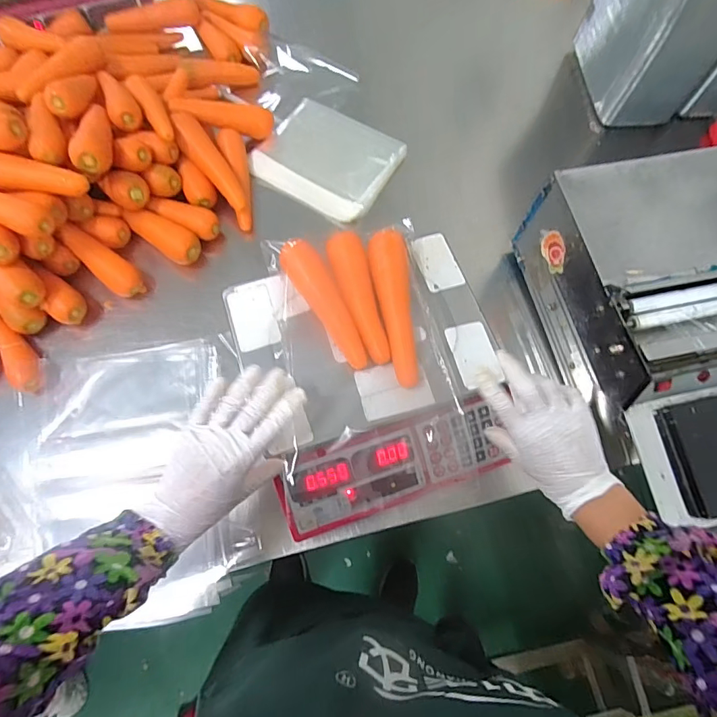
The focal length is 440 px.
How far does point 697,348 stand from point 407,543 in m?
1.00

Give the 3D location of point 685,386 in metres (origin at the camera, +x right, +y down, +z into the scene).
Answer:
(0.384, 0.033, 0.521)

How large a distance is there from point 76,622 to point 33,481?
324mm

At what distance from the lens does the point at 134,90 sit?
68.8 cm

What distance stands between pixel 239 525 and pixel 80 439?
0.812ft

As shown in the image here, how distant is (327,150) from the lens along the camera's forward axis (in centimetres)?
76.9

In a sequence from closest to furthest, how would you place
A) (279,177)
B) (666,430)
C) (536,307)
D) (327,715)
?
1. (327,715)
2. (666,430)
3. (536,307)
4. (279,177)

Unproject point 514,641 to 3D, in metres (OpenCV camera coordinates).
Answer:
(0.425, 0.769, 1.206)

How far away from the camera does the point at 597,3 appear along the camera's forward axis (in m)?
0.78

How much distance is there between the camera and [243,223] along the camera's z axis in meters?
0.70

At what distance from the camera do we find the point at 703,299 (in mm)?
496

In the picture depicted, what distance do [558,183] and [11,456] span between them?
2.556 ft

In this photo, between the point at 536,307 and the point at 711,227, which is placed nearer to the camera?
the point at 711,227

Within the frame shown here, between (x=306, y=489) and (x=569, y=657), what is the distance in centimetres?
104.8

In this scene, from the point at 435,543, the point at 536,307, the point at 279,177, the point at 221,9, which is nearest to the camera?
the point at 536,307

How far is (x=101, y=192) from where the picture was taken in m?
0.67

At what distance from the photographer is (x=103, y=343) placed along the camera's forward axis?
0.64 meters

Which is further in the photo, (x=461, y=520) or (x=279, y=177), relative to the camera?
(x=461, y=520)

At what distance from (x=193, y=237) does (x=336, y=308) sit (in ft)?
0.98

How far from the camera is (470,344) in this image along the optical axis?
0.53m

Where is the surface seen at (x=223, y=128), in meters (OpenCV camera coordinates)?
(-0.222, -0.377, 0.728)

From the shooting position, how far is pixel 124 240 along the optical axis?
0.68 m
